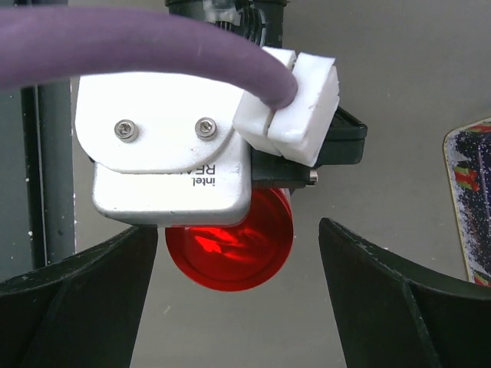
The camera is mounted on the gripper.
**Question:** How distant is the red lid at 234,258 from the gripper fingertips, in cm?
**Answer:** 1.5 centimeters

